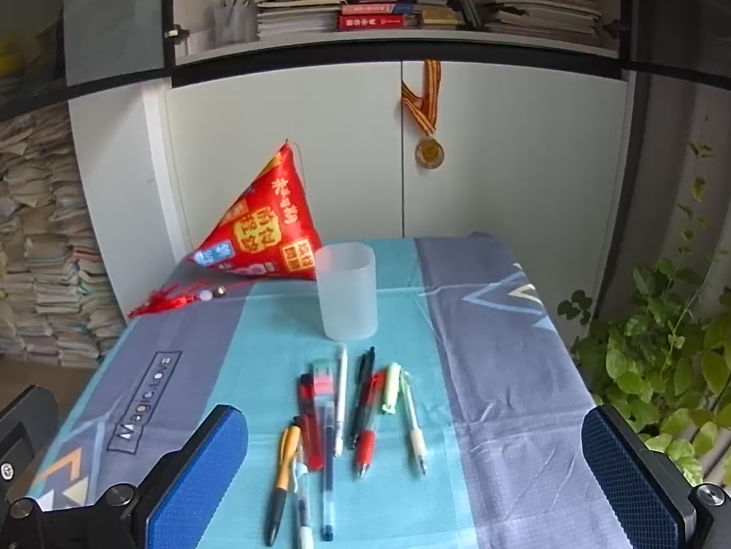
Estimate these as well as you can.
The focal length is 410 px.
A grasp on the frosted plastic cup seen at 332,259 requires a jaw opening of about 6 cm.
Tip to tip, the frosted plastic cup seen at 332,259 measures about 12 cm.
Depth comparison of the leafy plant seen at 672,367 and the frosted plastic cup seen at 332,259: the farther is the leafy plant.
